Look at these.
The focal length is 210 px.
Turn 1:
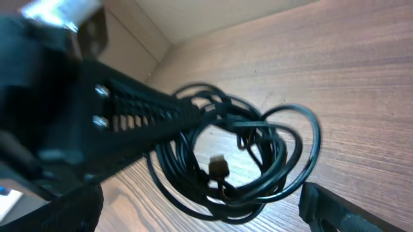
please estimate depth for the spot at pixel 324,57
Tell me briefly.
The camera is 0.391 m from the spot at pixel 324,57.
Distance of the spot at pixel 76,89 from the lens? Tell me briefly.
Estimated at 0.109 m.
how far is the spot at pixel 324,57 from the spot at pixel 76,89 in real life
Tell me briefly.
About 0.418 m.
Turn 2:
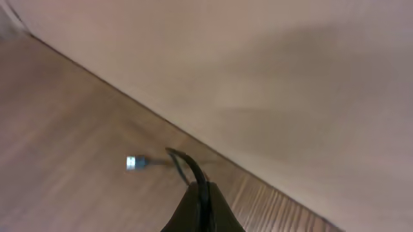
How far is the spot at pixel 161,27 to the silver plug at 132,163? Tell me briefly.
Straight line: 0.209 m.
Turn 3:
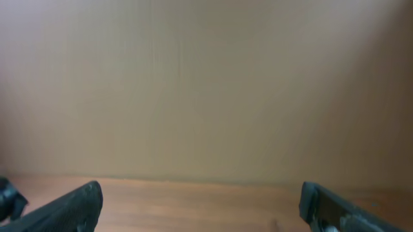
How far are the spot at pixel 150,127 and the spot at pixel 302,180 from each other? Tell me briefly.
~0.562 m
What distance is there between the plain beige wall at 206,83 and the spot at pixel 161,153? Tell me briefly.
Just about 0.309 m.
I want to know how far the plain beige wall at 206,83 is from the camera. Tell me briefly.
Looks like 0.685 m.
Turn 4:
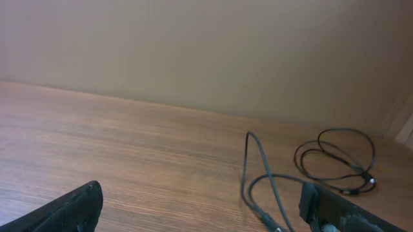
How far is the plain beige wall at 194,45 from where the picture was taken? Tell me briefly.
0.578 m or so.
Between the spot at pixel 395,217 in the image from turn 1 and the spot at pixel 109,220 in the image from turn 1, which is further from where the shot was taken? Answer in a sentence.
The spot at pixel 109,220 in the image from turn 1, it's more distant.
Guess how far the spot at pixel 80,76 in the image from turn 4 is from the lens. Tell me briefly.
0.647 m or so.
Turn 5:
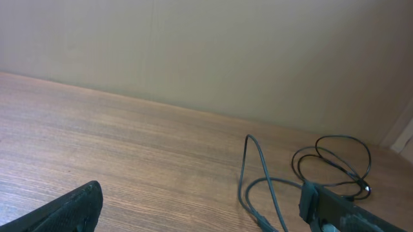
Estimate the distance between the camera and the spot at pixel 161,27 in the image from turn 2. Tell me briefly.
About 0.198 m.
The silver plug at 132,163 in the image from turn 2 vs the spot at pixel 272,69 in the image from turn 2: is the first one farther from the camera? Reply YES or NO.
YES.
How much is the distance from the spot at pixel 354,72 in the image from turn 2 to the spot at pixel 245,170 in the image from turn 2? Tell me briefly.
0.242 m or so.
